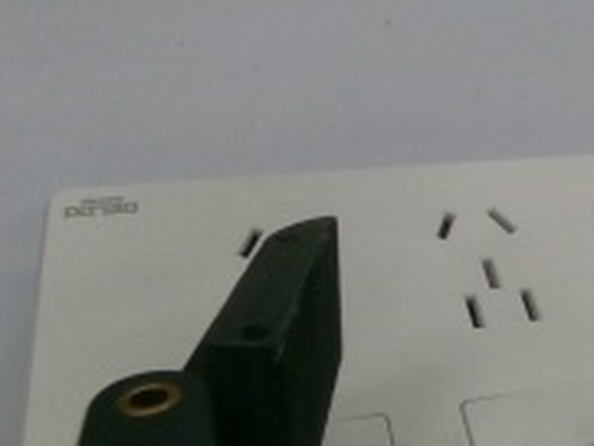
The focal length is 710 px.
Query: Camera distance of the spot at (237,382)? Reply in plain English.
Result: 74 mm.
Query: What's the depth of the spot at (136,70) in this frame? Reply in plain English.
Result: Approximately 231 mm.
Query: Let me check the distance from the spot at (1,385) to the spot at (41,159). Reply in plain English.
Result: They're about 67 mm apart.
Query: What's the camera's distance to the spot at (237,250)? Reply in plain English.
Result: 156 mm, roughly.
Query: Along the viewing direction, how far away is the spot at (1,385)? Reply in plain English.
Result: Looks like 165 mm.
